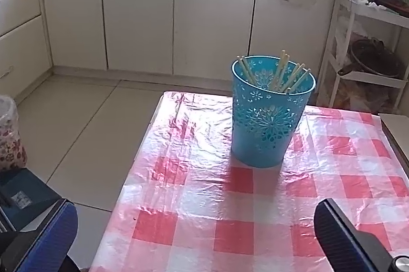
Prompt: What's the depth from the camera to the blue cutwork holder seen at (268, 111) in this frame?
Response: around 16.5 inches

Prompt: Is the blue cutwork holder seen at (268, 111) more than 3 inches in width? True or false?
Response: true

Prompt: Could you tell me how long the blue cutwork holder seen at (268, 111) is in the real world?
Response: around 7.7 inches

